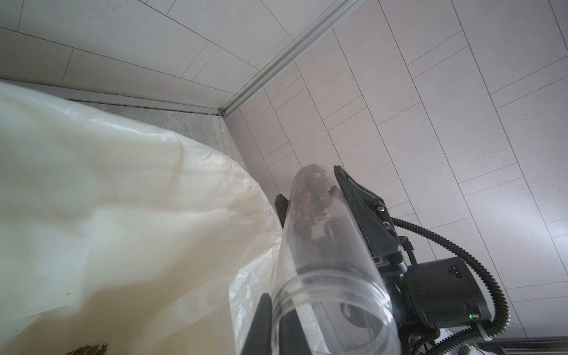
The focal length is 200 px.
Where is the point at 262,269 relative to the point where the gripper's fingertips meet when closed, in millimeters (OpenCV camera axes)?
(-12, 18, 78)

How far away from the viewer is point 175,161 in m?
0.139

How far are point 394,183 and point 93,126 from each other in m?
0.664

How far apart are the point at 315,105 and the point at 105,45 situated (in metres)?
0.511

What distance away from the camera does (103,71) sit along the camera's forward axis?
0.381 meters

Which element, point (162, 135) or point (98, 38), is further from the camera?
point (98, 38)

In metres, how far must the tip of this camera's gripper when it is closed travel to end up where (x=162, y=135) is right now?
0.112

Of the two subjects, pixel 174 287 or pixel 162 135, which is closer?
pixel 162 135

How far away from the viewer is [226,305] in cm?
17.0

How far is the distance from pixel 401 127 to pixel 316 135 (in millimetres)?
239

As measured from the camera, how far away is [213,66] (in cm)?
50.7

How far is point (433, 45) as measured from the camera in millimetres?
482

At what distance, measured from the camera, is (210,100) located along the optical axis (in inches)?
25.54

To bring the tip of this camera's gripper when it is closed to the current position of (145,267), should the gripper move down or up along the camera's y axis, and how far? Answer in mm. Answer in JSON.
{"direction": "down", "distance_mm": 29}

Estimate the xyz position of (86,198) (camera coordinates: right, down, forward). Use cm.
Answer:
(-11.9, 0.7, 12.5)

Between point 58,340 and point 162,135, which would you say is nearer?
point 162,135

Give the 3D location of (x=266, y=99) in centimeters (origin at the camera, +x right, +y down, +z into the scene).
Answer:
(-3.5, -28.4, 69.7)

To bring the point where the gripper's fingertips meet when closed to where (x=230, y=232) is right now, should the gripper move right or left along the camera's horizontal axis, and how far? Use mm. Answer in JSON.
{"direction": "left", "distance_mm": 44}

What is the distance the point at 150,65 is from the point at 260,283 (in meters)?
0.472

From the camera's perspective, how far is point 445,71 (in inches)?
19.11

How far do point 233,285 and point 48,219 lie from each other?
12.8 cm

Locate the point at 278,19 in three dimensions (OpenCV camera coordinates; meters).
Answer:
(0.007, -0.370, 0.471)

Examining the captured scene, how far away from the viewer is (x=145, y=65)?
0.411 metres

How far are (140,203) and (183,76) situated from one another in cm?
45.0

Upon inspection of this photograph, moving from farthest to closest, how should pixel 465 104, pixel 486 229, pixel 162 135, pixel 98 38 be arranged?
pixel 486 229, pixel 465 104, pixel 98 38, pixel 162 135

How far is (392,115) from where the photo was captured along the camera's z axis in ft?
1.814

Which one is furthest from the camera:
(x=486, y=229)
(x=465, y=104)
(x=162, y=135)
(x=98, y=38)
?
(x=486, y=229)
